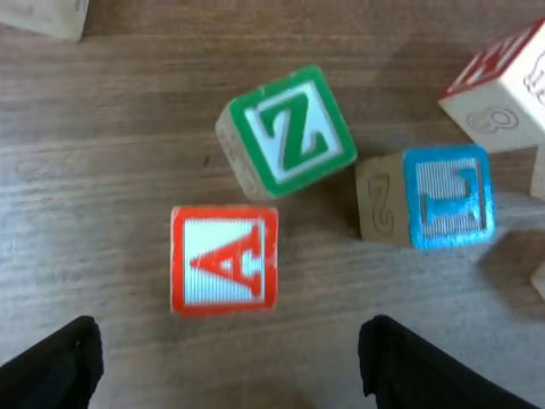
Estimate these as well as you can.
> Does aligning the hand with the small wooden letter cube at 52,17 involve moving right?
No
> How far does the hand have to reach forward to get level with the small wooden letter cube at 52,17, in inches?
The forward distance from the fingertips along the approach axis to the small wooden letter cube at 52,17 is 2.2in.
